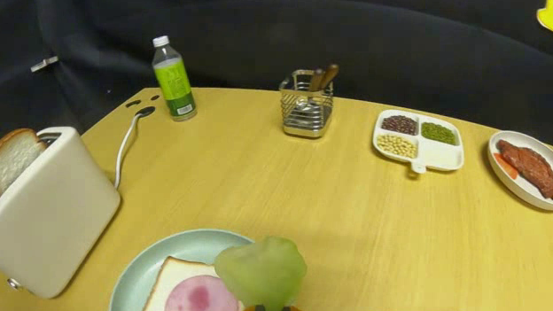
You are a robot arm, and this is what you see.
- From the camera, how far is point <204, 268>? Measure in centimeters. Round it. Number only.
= 27
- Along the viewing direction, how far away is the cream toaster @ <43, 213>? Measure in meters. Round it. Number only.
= 0.26
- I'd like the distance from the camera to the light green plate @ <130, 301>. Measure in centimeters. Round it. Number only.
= 25
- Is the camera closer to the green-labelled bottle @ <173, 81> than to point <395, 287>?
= no
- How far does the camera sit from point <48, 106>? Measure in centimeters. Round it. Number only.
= 77
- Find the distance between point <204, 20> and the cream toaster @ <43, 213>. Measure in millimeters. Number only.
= 615
